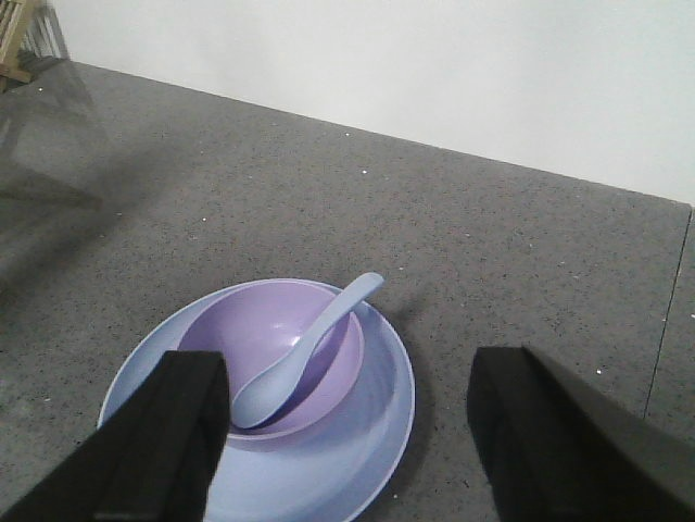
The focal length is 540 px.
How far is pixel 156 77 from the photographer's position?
893mm

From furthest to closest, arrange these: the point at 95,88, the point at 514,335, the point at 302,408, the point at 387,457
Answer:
the point at 95,88 → the point at 514,335 → the point at 302,408 → the point at 387,457

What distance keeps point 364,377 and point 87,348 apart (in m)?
0.245

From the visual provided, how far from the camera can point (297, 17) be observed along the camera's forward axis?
0.677 meters

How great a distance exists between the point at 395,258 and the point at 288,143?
26.5cm

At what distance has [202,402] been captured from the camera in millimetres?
96

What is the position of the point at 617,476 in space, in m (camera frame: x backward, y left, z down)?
(-0.074, -0.037, 0.032)

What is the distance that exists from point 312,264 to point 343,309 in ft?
0.465

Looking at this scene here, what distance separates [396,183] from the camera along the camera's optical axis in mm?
624

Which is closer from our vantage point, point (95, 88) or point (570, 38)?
point (570, 38)

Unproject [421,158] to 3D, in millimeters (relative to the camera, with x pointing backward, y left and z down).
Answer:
(-659, -92, -105)

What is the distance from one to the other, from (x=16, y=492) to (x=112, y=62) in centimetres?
75.8

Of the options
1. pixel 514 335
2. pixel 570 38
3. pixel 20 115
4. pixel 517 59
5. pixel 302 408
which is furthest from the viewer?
pixel 20 115

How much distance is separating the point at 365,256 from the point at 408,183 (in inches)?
5.16

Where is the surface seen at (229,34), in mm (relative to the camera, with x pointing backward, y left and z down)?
(-752, 163, -292)

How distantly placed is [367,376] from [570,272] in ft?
0.726

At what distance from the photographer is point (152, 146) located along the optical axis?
0.729m

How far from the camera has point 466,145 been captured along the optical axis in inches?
25.79

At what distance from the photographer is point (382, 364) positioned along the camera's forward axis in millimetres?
415

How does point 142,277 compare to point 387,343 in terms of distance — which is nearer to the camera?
point 387,343

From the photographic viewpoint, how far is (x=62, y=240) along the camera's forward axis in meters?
0.587

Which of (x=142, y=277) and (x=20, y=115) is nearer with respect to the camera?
(x=142, y=277)

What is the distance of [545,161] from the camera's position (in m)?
0.613
